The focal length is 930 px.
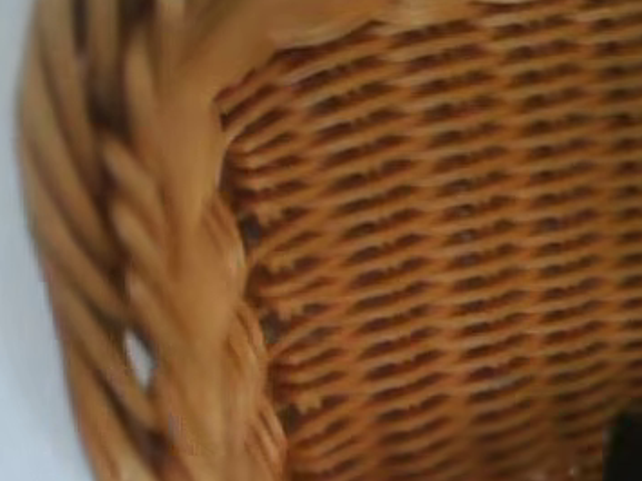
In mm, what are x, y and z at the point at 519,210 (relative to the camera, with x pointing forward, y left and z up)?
(202, -43, 6)

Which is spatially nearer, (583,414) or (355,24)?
(355,24)

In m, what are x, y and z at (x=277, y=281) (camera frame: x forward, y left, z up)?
(0.186, 0.009, -0.008)

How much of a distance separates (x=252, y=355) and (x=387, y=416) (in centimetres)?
4.1

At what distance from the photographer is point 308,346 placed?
193mm

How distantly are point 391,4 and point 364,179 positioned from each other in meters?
0.034

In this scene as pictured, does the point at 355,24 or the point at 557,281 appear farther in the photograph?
the point at 557,281

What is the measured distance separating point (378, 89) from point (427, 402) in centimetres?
7.1

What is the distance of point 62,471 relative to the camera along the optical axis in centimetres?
18.7

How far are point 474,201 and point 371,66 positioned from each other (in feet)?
0.118

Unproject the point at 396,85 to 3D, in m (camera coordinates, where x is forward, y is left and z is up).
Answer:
(0.187, -0.015, 0.030)

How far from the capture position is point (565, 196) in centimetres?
20.6

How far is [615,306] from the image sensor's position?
8.60 inches

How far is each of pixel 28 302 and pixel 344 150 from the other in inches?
2.70

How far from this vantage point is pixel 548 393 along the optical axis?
0.218 m

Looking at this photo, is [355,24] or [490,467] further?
[490,467]

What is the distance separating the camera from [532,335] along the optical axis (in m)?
0.213

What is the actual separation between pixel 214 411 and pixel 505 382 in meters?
0.113

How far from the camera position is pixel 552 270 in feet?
0.689

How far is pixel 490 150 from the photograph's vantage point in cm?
19.7

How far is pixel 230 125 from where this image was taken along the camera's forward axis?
6.86 inches
